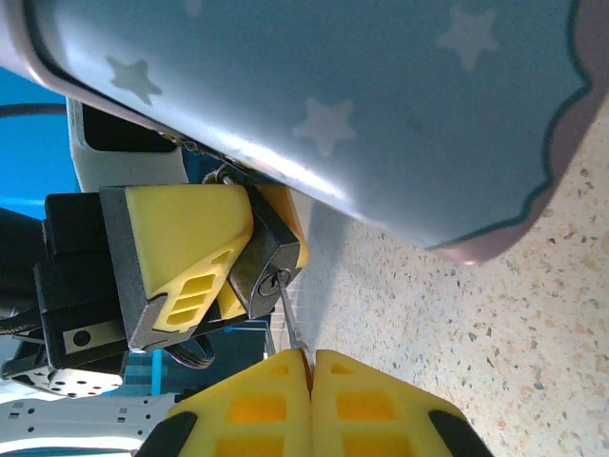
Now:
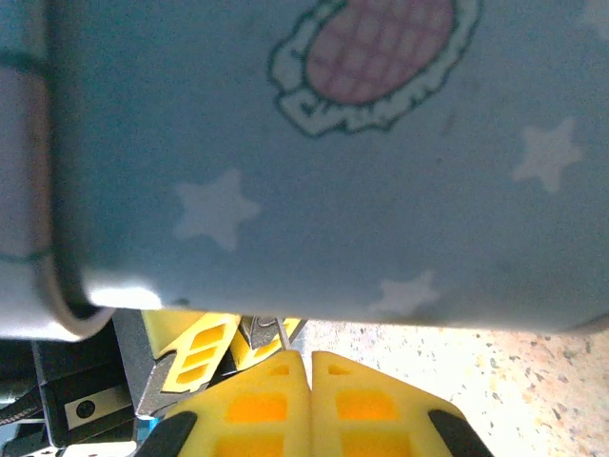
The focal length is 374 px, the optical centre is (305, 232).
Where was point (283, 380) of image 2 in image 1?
moved
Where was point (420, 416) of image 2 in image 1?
on the gripper
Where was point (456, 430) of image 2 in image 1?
on the gripper
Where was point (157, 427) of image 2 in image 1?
on the gripper
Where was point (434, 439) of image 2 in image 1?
on the gripper
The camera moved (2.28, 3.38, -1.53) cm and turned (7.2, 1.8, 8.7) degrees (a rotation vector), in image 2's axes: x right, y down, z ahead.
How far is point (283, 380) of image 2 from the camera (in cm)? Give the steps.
Match in image 1: it moved, so can't triangulate
Depth ~ 7.5 cm
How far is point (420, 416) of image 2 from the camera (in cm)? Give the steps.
Match in image 1: it moves with the camera, so can't triangulate
Depth ~ 6.2 cm
